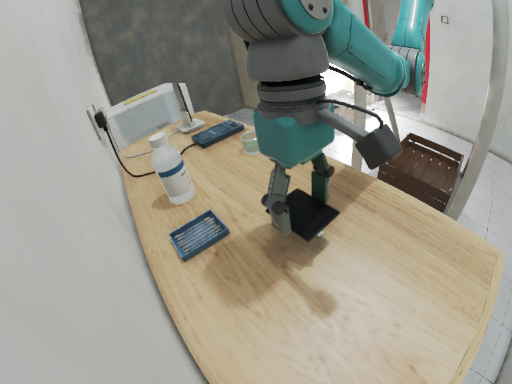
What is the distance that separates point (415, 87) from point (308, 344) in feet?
1.59

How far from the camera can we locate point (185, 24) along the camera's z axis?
7.006 ft

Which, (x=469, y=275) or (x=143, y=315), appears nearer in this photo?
(x=143, y=315)

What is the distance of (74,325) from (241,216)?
0.31 metres

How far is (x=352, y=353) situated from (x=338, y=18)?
1.086 ft

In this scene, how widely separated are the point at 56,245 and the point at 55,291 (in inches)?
1.42

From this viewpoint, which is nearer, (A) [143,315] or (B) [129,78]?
(A) [143,315]

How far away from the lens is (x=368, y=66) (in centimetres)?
21.9

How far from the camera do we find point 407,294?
20.8 cm

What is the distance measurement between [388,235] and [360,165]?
0.77 metres

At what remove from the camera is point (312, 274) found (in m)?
0.27

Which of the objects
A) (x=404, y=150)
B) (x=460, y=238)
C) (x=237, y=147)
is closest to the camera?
(x=460, y=238)

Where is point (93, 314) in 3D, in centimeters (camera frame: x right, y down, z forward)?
(-9.7, 7.3, 9.3)

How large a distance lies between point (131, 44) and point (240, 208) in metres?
2.72

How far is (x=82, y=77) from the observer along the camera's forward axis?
472mm

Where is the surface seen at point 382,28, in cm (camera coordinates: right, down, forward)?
(189.7, -245.1, 229.4)

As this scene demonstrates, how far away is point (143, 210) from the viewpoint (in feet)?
1.42

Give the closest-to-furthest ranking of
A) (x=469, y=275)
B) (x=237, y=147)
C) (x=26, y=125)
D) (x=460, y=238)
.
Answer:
(x=26, y=125)
(x=469, y=275)
(x=460, y=238)
(x=237, y=147)

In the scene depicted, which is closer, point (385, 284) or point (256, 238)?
point (385, 284)

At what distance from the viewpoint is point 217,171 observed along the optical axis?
49.7 centimetres

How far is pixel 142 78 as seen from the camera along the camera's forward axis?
7.176 ft

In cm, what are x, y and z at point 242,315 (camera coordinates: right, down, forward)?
(-1.6, 14.8, 23.7)

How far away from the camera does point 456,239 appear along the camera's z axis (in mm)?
239
